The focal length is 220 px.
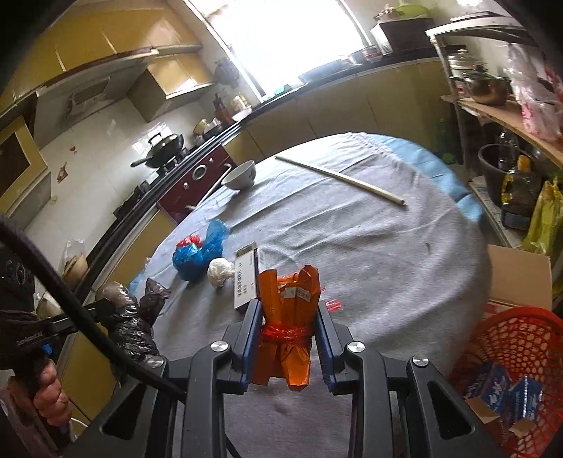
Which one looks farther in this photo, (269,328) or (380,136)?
(380,136)

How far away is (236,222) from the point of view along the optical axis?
1.585 ft

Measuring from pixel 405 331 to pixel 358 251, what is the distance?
0.118 metres

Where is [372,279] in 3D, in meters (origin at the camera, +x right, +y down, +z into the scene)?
(0.093, 0.032, 0.213)

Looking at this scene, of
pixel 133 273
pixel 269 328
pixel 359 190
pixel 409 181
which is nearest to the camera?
pixel 269 328

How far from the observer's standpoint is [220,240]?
41.2cm

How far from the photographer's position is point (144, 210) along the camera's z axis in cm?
68.2

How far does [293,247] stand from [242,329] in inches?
9.21

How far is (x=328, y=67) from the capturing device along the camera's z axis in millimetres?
1013

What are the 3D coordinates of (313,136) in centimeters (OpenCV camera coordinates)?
(19.2, -74.3, 129.7)

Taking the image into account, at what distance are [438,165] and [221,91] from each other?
2.038 metres

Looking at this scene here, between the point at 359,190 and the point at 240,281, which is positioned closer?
the point at 240,281

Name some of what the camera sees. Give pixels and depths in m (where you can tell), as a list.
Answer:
- orange wrapper (287, 299): 0.102 m
- basket (521, 338)

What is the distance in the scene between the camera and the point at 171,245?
655 mm

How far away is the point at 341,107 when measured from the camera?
1.111 m

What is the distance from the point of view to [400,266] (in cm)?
20.3

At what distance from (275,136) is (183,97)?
85.1cm

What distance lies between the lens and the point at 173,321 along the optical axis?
345mm
